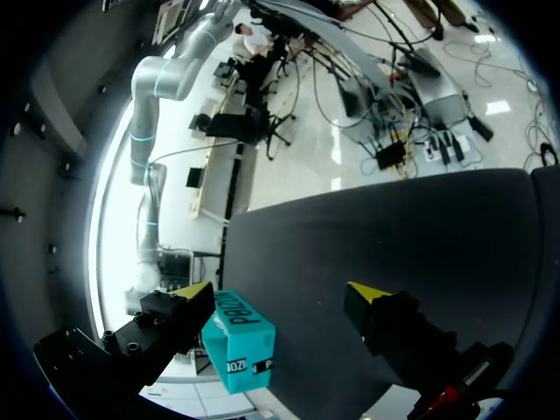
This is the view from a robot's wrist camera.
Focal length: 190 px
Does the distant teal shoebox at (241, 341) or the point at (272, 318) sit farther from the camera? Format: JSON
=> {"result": "point at (272, 318)"}
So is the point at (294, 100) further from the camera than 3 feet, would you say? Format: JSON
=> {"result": true}
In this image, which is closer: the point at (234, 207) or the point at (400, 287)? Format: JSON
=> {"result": "point at (400, 287)"}
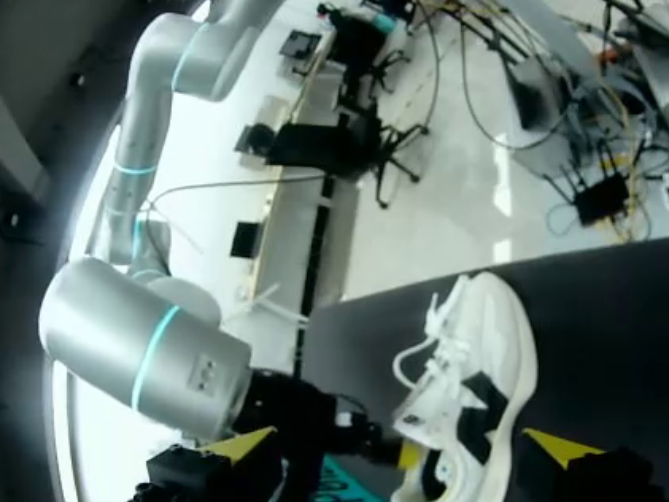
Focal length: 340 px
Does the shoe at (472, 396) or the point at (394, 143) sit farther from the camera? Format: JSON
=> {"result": "point at (394, 143)"}
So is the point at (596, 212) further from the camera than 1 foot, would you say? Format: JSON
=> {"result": true}
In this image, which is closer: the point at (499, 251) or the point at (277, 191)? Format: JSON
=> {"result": "point at (499, 251)"}
